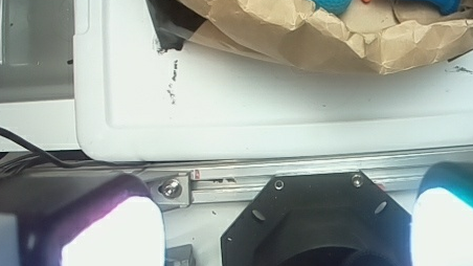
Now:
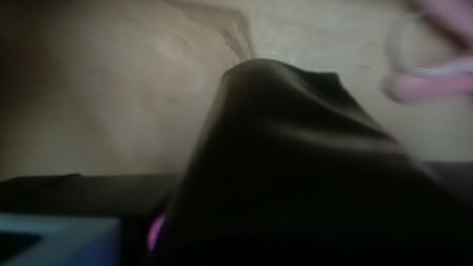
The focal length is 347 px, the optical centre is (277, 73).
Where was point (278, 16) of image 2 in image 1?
out of view
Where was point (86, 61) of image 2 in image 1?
out of view
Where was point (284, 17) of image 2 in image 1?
out of view
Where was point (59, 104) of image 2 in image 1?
out of view
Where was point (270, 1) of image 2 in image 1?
out of view
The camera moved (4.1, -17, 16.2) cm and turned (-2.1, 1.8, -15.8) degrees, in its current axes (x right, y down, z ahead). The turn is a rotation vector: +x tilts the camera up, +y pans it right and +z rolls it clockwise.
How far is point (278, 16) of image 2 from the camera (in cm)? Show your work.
Same point in image 1: out of view, so can't triangulate
Estimated depth: about 12.9 cm
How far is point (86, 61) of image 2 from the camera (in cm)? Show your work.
Same point in image 1: out of view, so can't triangulate
Estimated depth: about 12.6 cm
